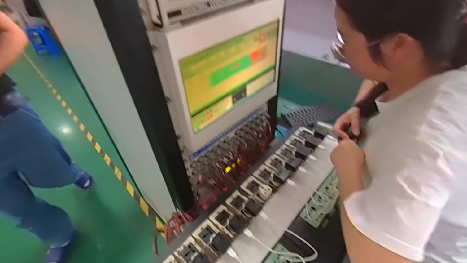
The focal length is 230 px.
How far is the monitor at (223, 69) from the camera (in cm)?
71.5
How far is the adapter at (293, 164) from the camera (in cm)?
81.5
